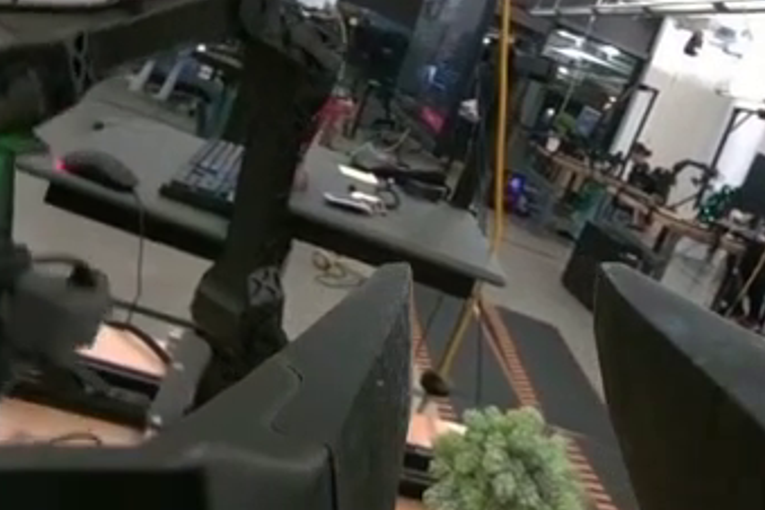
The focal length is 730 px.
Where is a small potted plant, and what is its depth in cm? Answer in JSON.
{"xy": [502, 497], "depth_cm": 62.9}
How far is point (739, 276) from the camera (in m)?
4.38
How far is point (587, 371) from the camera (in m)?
3.70
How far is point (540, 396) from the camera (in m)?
3.20
